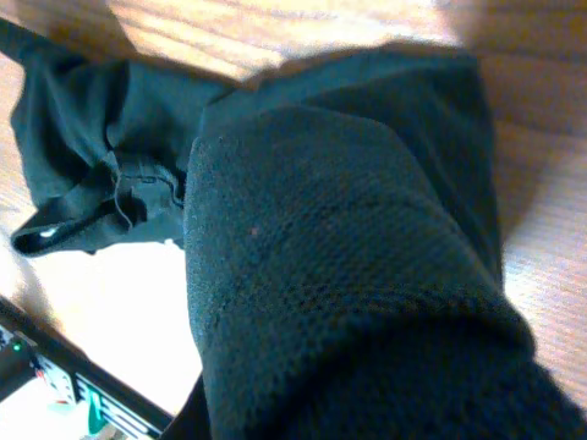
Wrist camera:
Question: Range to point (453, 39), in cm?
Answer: ~19.0 cm

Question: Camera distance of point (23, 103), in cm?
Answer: ~26.7 cm

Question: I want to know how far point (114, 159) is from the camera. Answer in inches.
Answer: ~10.1 in

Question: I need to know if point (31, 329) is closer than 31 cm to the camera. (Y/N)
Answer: N

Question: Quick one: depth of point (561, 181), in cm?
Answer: ~19.5 cm

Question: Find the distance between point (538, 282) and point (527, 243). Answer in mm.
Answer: ~23 mm

